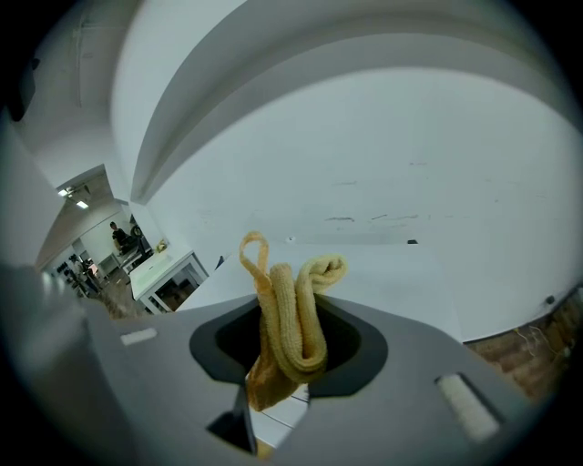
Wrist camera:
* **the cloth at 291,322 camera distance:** 3.0 inches.
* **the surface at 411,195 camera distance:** 10.1 inches.
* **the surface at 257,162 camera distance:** 15.2 inches.
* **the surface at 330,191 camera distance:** 13.5 inches.
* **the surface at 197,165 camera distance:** 20.0 inches.
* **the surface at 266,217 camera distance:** 18.9 inches.
